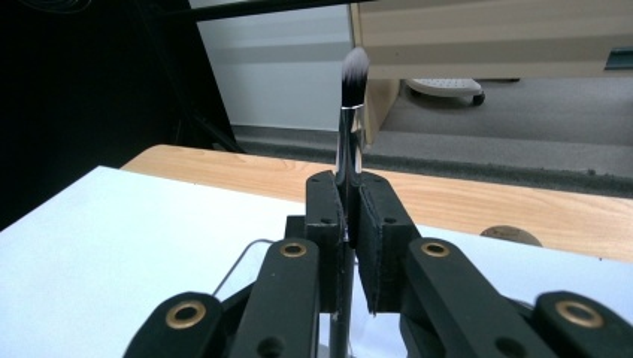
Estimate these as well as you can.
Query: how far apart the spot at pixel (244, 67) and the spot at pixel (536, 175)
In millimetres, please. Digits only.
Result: 1290
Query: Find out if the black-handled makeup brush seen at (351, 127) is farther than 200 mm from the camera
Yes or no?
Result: no
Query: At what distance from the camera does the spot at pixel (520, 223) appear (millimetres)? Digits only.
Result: 292
